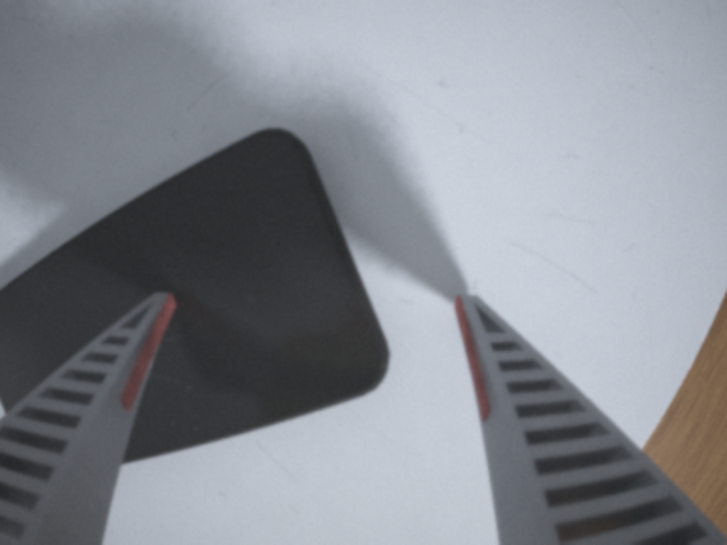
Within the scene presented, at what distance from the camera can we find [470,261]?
105 millimetres

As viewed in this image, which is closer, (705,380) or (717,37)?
(717,37)

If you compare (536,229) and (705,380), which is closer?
(536,229)

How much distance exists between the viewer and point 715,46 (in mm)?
91

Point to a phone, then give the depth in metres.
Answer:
[230, 288], 0.103 metres

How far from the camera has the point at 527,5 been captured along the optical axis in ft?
0.32

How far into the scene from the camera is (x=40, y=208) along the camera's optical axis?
4.62 inches

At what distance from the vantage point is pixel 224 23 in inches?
4.20

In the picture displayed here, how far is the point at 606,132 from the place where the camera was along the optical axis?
99 millimetres

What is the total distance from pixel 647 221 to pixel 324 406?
0.326 ft

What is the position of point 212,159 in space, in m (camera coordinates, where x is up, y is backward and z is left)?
(0.028, -0.101, 0.038)

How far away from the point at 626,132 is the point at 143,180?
13.7cm

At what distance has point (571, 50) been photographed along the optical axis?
3.85 inches

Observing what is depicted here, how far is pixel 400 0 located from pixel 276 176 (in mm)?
60

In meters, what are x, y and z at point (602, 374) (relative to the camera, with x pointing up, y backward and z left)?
(-0.028, -0.103, -0.066)

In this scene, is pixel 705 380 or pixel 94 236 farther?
pixel 705 380

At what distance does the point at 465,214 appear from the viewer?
0.10 metres

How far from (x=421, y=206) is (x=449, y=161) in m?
0.01
